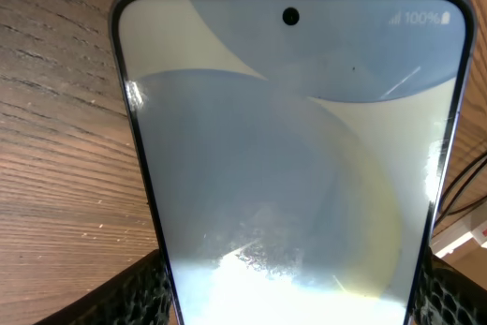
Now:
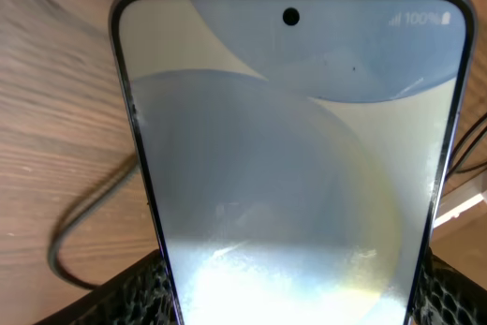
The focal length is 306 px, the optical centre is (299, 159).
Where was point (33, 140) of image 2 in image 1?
[128, 220]
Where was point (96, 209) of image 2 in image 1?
hidden
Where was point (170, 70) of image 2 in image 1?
moved
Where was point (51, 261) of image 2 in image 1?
hidden
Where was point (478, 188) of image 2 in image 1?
[467, 227]
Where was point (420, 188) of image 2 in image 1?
moved
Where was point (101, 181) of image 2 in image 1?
hidden
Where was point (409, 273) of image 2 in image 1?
moved
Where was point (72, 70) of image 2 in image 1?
hidden
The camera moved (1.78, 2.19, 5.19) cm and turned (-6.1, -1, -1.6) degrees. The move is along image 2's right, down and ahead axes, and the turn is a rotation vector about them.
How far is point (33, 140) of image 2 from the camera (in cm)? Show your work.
In image 1: (128, 220)
Lens distortion: small
Without the rotation = (128, 220) rotated by (6.1, 1, 1.6) degrees = (136, 182)
Disparity in x = 136 - 33 = 103 px
Pixels from centre = 136 - 299 = -163 px
Depth = (focal length · move right - pixels from centre · move ahead) / disparity = (306 · 1.78 - (-163) · 5.19) / 103 = (544.68 - (-845.97)) / 103 = 1390.65 / 103 = 13.5 cm
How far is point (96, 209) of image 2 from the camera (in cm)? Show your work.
In image 1: hidden, so can't triangulate
Depth by eye ≈ 18.5 cm
